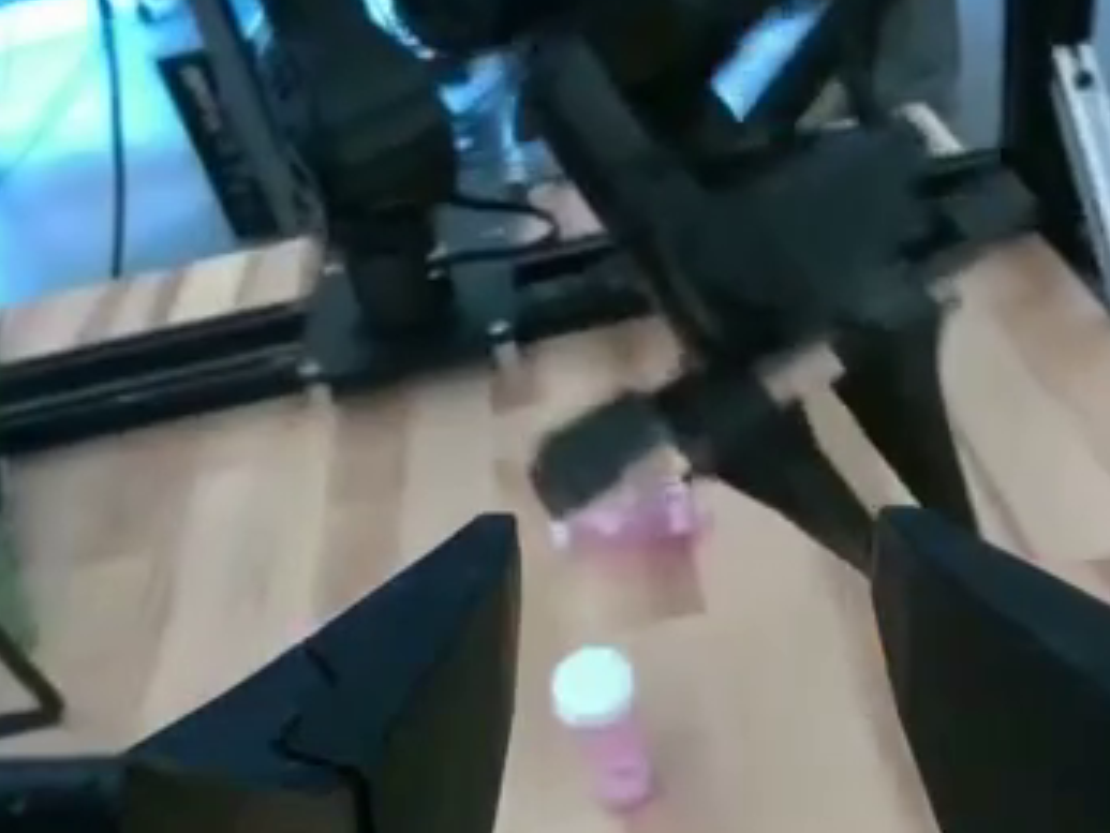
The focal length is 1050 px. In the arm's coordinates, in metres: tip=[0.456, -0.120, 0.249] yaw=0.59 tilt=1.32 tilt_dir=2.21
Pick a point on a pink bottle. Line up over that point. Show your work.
Pink bottle: at (593, 677)
Spot straight below the gripper: below the picture
Error right in the picture ≈ -0.045 m
Error up in the picture ≈ 0.141 m
Picture right, in the arm's axes = (cos(yaw), sin(yaw)) = (cos(0.59), sin(0.59)) = (0.831, 0.556)
Picture up, in the arm's axes = (-sin(yaw), cos(yaw)) = (-0.556, 0.831)
Move = error right · picture right + error up · picture up = -0.045 · (0.831, 0.556) + 0.141 · (-0.556, 0.831) = (-0.116, 0.092) m
New position = tip + move = (0.456, -0.120) + (-0.116, 0.092) = (0.340, -0.028) m
Distance to move = √((-0.116)² + 0.092²) = 0.148 m
Already lined up (within 0.02 m)? 0.148 ≥ 0.02, so no
